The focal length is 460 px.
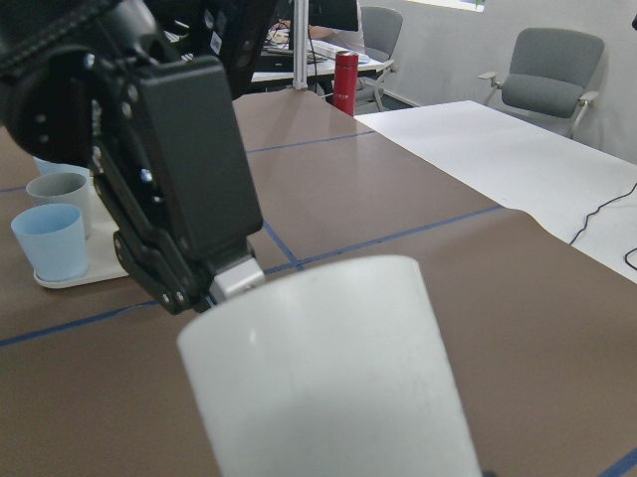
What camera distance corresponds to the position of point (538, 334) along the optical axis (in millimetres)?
543

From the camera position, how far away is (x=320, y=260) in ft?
2.155

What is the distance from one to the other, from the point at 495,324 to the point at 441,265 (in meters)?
0.123

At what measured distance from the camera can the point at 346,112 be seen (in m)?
1.343

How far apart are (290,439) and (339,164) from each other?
32.69 inches

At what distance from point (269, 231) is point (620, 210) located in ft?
2.687

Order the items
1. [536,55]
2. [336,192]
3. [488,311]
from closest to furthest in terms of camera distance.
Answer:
1. [488,311]
2. [336,192]
3. [536,55]

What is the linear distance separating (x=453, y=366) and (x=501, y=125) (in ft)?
3.919

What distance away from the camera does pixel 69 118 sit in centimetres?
20.0

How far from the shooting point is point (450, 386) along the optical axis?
6.01 inches

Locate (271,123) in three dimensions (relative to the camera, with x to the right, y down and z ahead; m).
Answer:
(-0.119, -0.279, 1.132)

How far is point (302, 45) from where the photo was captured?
1311mm

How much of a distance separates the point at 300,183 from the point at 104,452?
0.562 m

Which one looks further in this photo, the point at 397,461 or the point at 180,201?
the point at 180,201

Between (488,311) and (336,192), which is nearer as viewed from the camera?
(488,311)

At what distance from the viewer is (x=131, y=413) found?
0.435 meters

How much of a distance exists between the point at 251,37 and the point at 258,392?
18.4 centimetres

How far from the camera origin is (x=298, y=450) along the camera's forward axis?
13.6 cm

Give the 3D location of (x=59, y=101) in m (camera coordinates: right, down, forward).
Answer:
(-0.110, -0.057, 0.193)

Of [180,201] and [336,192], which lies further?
[336,192]

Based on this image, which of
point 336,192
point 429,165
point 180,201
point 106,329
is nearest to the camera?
point 180,201

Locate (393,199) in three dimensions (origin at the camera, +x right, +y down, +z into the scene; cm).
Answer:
(13.2, -6.7, 82.0)

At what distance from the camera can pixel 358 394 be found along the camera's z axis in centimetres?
13.4
